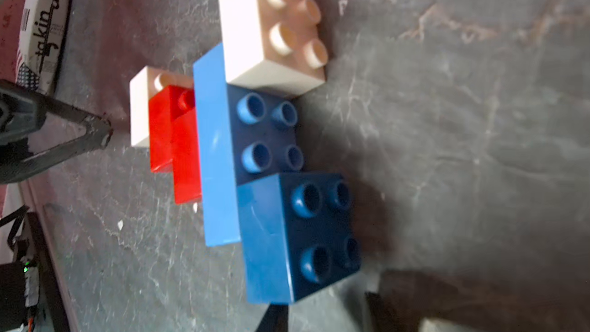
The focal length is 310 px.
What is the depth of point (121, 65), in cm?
24.9
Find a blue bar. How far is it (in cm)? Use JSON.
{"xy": [214, 146], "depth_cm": 10.5}
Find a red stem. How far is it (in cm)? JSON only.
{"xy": [172, 136], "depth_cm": 12.7}
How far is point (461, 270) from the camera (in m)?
0.08
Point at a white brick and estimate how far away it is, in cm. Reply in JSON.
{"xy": [267, 31], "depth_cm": 9.8}
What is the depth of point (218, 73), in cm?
10.8
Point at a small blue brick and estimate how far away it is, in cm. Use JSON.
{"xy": [295, 236], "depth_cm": 8.5}
